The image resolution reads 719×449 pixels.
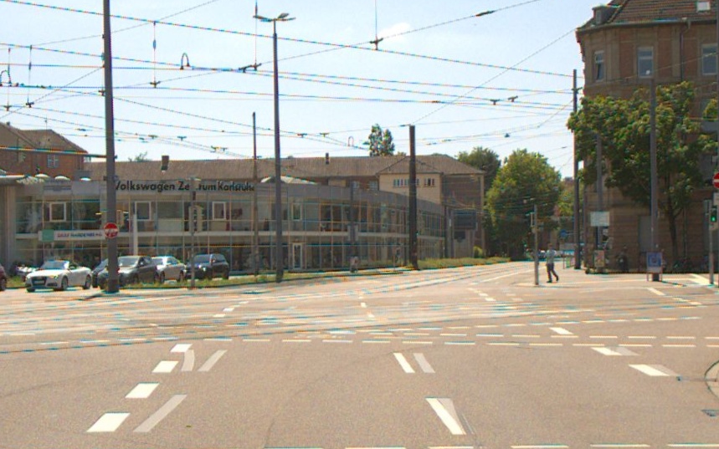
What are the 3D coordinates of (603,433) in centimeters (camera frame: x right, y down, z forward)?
(221, 181, 1237)

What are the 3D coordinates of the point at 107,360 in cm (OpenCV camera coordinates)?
(-364, 188, 1935)

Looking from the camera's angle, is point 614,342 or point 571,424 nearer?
point 571,424

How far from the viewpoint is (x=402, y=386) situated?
1639 cm

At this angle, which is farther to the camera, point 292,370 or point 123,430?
point 292,370

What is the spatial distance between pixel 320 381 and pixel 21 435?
18.5 feet

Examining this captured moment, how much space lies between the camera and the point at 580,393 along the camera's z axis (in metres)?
15.7

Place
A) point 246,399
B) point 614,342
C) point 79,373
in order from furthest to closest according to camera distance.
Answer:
1. point 614,342
2. point 79,373
3. point 246,399

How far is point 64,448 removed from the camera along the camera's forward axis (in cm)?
1108

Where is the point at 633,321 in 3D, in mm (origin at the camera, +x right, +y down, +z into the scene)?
(5690, 1926, 28493)

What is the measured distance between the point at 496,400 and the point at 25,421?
5.20 meters

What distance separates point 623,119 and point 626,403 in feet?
223

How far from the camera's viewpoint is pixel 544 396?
1526 centimetres

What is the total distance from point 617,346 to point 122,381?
30.3ft

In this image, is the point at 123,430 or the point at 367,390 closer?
the point at 123,430

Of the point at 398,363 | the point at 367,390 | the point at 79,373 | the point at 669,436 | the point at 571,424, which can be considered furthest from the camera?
the point at 398,363

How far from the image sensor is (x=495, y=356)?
20.4 m

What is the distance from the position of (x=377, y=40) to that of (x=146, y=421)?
55.9 feet

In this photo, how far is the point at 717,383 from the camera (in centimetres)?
1718

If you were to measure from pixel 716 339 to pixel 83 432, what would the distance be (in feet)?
47.4

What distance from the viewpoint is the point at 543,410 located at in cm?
1408

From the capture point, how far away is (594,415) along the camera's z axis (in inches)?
543

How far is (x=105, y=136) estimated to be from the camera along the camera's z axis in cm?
5448
